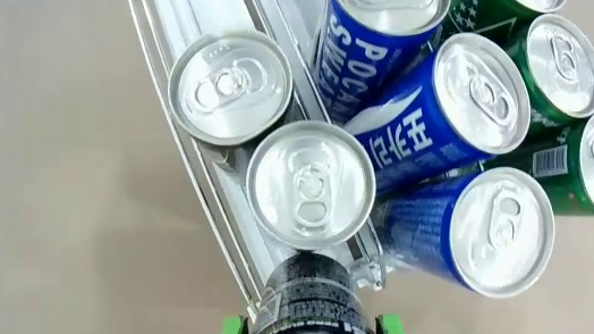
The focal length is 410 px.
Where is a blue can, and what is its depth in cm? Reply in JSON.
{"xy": [457, 113], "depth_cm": 14.9}
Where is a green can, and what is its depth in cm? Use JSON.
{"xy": [588, 164], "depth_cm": 16.1}
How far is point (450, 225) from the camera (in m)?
0.152
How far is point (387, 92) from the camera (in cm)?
18.8
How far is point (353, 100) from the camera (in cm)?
23.1
